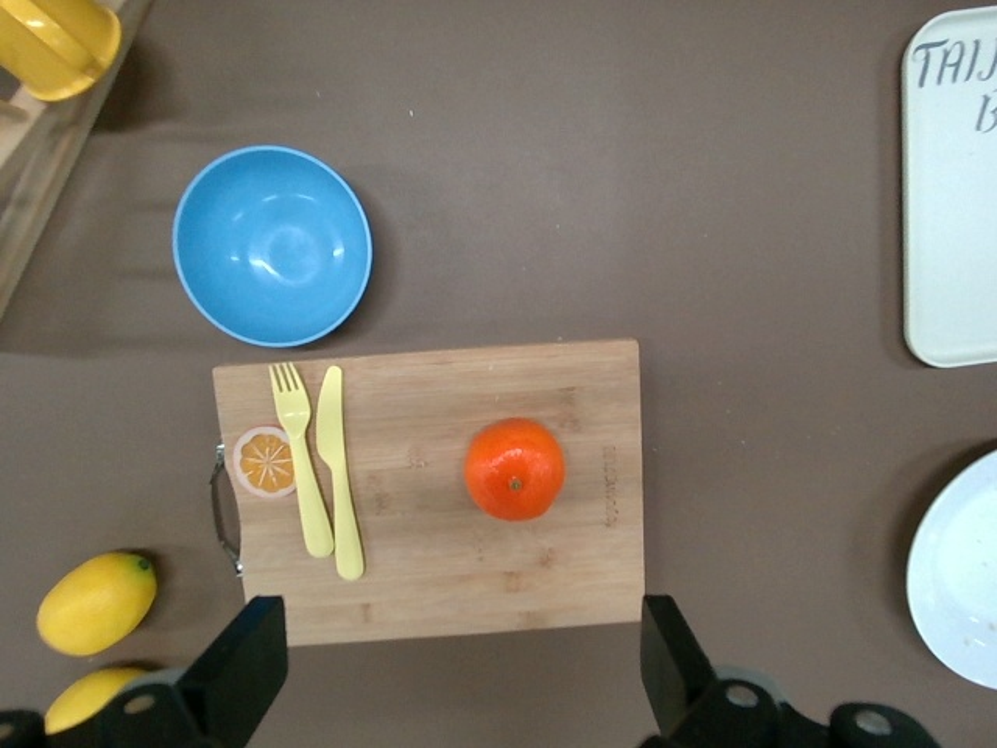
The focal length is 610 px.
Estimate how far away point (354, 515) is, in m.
0.480
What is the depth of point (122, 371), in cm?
47.2
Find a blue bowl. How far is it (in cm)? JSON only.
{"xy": [271, 232], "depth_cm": 44.6}
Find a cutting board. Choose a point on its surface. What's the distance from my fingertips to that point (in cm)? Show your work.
Where the fingertips would meet: at (465, 609), depth ~ 16.4 cm
Cutting board: at (452, 569), depth ~ 49.2 cm
Ahead = object depth - fingertip depth = 49.2 - 16.4 = 32.8 cm
Right of the fingertips ~ -3.1 cm
Down from the fingertips ~ 9.2 cm
Straight-line distance = sqrt(ahead**2 + right**2 + down**2) = sqrt(32.8**2 + (-3.1)**2 + 9.2**2) = 34.2 cm
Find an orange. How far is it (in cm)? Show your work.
Location: (514, 463)
Opposite edges: (514, 418), (514, 519)
Apparent size = 519 - 418 = 101 px
True size ~ 7.3 cm
Distance = focal length * true size / apparent size = 610 * 7.3 / 101 = 44.1 cm
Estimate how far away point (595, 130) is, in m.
0.454
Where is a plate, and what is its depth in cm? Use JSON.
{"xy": [954, 552], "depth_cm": 51.0}
